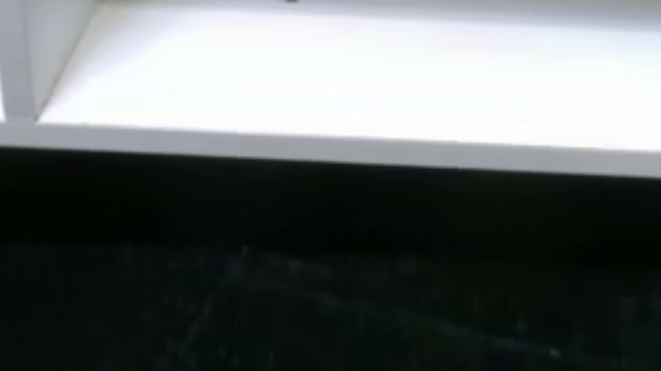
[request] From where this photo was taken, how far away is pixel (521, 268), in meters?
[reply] Approximately 0.402 meters
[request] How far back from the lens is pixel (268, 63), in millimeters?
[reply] Approximately 368 millimeters
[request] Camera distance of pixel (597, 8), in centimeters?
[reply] Approximately 47.8 centimeters
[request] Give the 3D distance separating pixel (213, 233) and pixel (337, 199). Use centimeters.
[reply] Approximately 8.0 centimeters
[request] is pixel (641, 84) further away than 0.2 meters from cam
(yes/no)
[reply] Yes
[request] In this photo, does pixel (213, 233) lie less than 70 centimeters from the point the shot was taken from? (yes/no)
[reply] Yes
